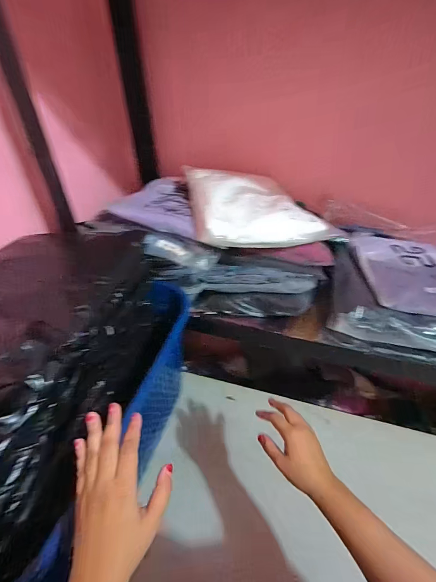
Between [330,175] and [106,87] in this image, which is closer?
[106,87]

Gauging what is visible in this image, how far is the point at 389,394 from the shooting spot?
1.17 meters

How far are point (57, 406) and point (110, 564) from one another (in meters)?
0.25

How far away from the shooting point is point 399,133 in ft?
3.76

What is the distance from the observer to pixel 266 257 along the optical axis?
0.73 metres

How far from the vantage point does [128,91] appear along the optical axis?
0.85 m

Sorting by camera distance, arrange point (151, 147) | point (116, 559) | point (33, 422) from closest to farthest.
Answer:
point (116, 559) → point (33, 422) → point (151, 147)

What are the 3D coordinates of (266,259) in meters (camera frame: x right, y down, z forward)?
(0.116, -0.075, 0.731)

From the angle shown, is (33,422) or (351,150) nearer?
(33,422)

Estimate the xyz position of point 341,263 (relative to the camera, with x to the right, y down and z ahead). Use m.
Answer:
(0.292, -0.065, 0.731)

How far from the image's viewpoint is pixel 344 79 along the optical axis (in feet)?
3.97

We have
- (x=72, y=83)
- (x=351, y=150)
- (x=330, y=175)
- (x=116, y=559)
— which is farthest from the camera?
(x=330, y=175)

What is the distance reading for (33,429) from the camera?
0.45 meters

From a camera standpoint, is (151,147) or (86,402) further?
(151,147)

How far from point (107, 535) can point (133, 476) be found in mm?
53

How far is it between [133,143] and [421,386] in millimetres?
1306

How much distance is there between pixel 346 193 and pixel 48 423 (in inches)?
56.87

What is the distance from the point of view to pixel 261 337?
1.35m

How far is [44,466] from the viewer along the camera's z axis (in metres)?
0.46

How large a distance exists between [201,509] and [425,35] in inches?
58.43

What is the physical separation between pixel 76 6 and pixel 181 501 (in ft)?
3.50

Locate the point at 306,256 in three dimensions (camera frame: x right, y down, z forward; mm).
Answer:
(207, -80, 722)

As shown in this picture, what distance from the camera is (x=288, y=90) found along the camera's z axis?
3.925ft
